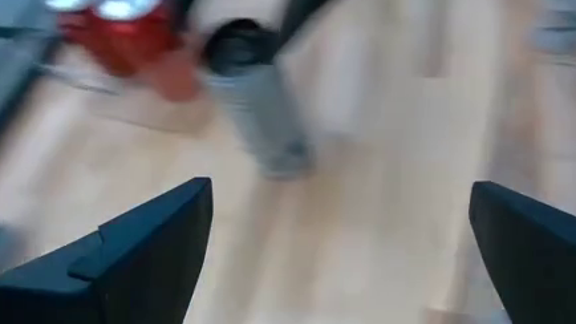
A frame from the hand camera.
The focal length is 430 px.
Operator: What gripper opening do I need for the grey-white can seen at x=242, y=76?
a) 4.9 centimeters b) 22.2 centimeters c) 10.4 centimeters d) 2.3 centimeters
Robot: a)
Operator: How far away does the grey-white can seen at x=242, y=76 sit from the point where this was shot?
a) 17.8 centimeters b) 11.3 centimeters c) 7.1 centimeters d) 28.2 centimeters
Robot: d)
